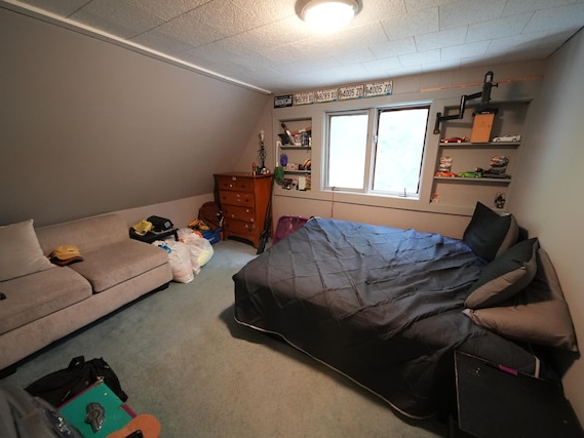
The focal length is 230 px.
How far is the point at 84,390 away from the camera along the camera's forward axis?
1199mm

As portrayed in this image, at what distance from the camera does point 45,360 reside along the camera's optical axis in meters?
1.76

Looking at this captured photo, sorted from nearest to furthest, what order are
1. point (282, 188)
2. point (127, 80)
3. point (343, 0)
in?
point (343, 0)
point (127, 80)
point (282, 188)

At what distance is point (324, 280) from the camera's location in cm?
166

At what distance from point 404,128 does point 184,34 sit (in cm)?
244

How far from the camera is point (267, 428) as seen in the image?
1.27m

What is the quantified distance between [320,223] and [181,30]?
83.9 inches

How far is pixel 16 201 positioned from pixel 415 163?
403 cm

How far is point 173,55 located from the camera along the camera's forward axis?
1966 millimetres

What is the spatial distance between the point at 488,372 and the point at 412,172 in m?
2.31

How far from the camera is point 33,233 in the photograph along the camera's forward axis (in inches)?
84.9

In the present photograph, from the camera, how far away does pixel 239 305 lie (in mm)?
1829

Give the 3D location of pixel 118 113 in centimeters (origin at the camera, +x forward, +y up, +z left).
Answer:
(214, 94, 152)

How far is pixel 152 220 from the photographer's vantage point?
3.17 metres

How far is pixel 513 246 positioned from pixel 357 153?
205 centimetres

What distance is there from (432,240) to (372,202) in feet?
3.01

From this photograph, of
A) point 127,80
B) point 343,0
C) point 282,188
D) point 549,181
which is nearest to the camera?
point 343,0

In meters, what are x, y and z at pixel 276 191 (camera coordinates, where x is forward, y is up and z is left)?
(3.71, 0.45, 0.22)

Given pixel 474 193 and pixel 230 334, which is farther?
pixel 474 193

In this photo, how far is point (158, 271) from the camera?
246cm

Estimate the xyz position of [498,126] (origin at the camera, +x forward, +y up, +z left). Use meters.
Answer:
(2.23, 0.95, -2.14)

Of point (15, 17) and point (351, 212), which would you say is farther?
point (351, 212)

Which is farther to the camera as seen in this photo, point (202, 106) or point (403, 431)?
point (202, 106)
